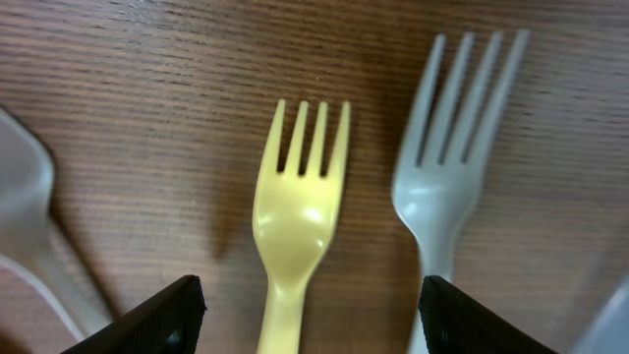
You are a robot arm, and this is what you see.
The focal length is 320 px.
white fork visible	Yes.
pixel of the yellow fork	[299, 216]
